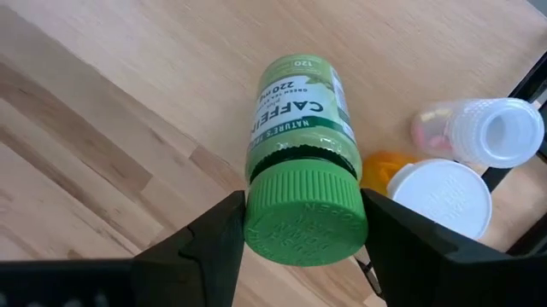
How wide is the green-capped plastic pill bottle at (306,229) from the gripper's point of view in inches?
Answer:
1.7
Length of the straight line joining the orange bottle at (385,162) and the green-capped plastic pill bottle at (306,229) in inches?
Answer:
4.2
